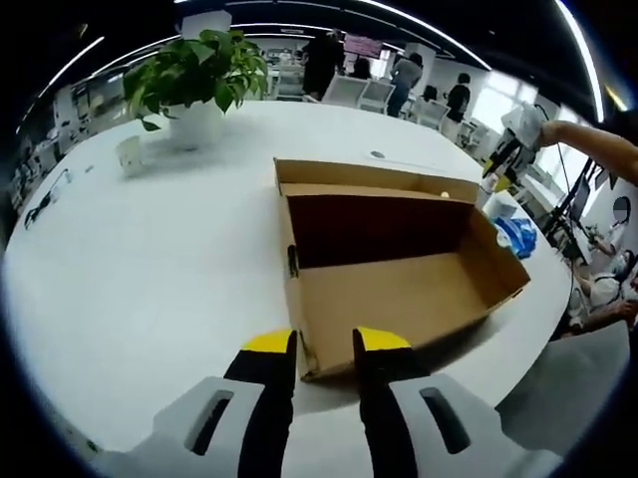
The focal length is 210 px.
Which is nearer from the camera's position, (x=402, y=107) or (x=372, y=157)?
(x=372, y=157)

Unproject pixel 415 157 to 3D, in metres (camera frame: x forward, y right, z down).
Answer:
(0.584, 0.276, -0.245)

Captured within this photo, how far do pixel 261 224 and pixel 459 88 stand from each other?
3778 mm

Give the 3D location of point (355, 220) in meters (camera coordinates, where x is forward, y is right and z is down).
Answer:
(0.231, 0.032, -0.017)

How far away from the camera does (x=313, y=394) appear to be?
15.3 cm

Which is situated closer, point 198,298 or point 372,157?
point 198,298

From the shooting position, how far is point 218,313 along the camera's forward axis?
189 mm

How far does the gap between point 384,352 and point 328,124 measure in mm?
707

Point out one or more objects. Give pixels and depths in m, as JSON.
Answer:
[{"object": "table", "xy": [150, 279], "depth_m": 0.189}, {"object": "open shoe box", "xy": [399, 269], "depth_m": 0.269}]

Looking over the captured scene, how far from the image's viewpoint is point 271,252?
256 millimetres

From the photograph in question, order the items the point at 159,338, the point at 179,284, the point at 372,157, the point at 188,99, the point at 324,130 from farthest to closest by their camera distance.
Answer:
the point at 324,130, the point at 372,157, the point at 188,99, the point at 179,284, the point at 159,338

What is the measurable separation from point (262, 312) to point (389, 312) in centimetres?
14.0

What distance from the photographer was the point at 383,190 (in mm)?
371

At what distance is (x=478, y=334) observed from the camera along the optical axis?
8.43 inches

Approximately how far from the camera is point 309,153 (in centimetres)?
45.9

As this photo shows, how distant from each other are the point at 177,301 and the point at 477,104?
20.643ft

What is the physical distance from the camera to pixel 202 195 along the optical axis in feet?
1.001

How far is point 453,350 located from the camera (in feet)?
0.648
